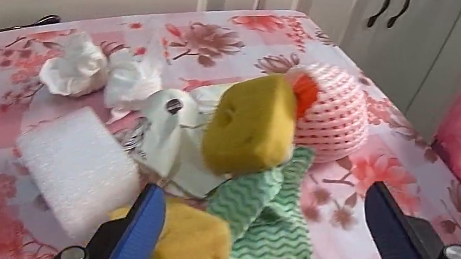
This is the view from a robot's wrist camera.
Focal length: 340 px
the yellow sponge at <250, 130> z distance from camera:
8.0 inches
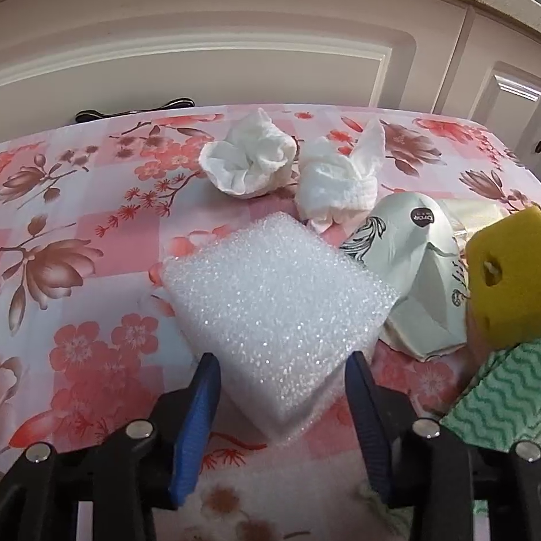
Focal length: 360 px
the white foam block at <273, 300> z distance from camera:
4.9 inches
